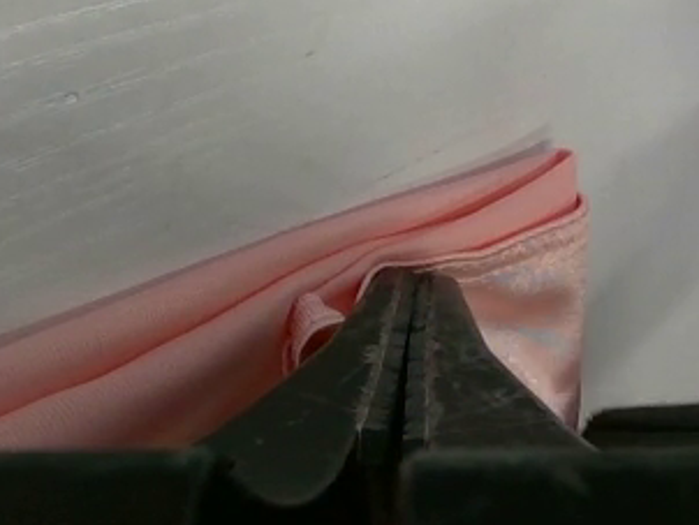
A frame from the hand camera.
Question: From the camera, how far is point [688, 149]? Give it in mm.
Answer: ~226 mm

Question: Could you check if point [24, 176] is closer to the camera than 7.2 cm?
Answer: No

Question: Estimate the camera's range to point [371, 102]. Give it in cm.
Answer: ~14.3 cm

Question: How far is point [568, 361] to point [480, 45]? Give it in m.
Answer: ~0.075 m

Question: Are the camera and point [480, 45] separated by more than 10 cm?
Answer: Yes

